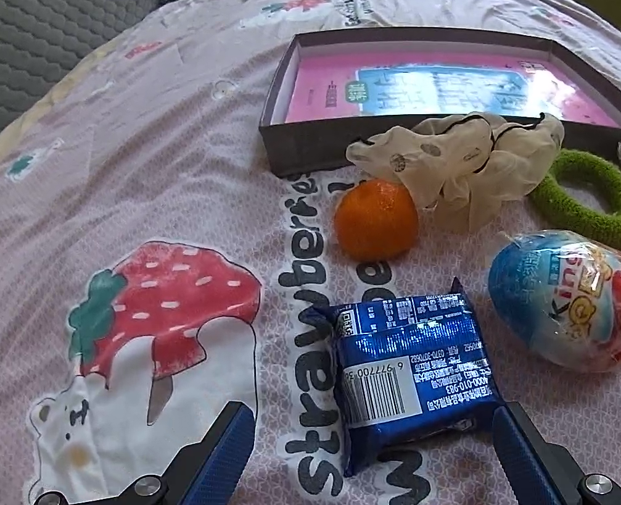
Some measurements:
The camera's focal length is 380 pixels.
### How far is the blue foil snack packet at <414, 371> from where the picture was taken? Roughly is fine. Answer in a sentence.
The blue foil snack packet at <414, 371> sits 124 millimeters from the camera.

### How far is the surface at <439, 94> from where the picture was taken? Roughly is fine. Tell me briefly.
The surface at <439, 94> sits 292 millimeters from the camera.

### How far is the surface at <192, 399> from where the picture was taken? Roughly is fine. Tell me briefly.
The surface at <192, 399> sits 147 millimeters from the camera.

